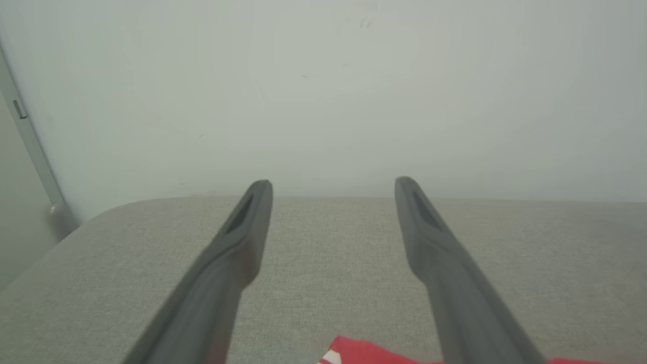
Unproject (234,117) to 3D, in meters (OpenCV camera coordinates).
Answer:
(-0.176, -0.128, 0.621)

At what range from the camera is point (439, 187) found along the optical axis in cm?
66.5

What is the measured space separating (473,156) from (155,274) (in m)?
0.58

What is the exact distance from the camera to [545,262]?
1.117ft

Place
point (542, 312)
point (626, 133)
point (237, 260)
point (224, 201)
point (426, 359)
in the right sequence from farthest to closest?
1. point (626, 133)
2. point (224, 201)
3. point (542, 312)
4. point (426, 359)
5. point (237, 260)

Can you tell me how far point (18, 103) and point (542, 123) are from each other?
3.407 feet

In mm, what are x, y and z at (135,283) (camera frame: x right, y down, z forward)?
(-198, 106, 345)

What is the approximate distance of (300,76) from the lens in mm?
574

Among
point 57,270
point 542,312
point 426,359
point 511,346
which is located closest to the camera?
point 511,346

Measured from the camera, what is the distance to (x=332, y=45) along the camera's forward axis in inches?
21.43

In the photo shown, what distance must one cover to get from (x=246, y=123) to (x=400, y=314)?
46.8cm

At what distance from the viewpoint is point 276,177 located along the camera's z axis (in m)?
0.67

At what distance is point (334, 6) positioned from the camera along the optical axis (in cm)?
51.5

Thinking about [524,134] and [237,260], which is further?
[524,134]

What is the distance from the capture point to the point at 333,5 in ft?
1.69

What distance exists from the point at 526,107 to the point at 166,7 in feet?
2.25

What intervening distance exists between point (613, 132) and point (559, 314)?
21.05 inches

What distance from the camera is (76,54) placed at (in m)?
0.58

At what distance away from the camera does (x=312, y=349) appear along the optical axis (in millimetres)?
267

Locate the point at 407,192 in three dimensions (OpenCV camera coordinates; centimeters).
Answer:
(2.5, 0.3, 9.3)

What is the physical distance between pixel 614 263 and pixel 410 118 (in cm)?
38.3

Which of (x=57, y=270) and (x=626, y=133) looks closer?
(x=57, y=270)

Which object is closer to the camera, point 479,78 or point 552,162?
point 479,78
